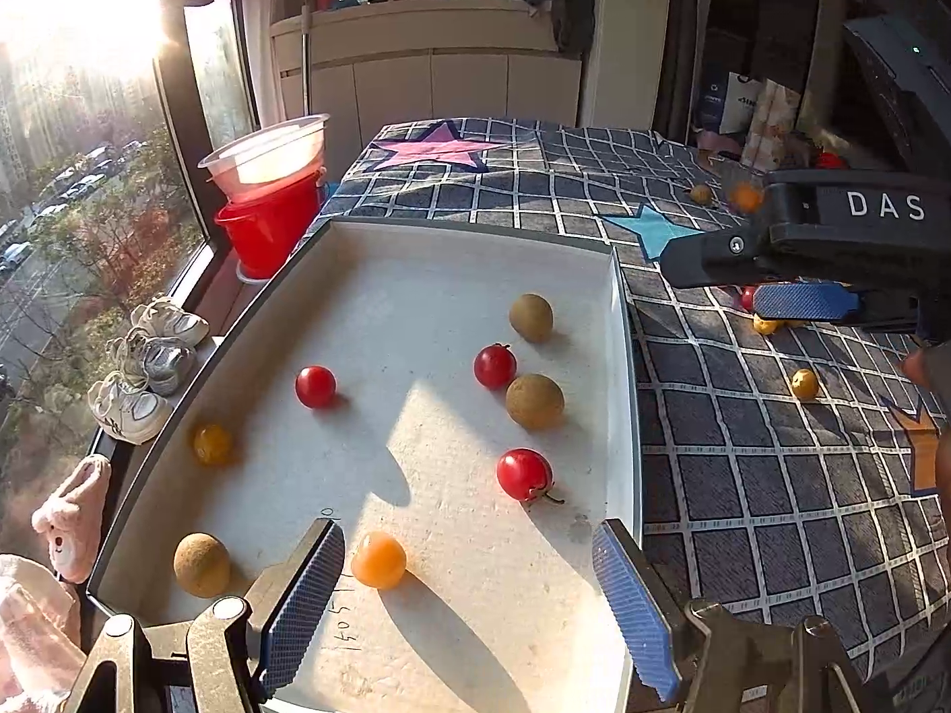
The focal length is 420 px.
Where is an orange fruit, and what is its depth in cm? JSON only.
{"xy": [379, 559], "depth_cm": 14.2}
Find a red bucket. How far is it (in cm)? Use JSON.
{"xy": [268, 231], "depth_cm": 98.5}
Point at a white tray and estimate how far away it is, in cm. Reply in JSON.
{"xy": [621, 358], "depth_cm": 20.3}
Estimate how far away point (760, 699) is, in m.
0.114
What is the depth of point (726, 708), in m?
0.044
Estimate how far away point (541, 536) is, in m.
0.168
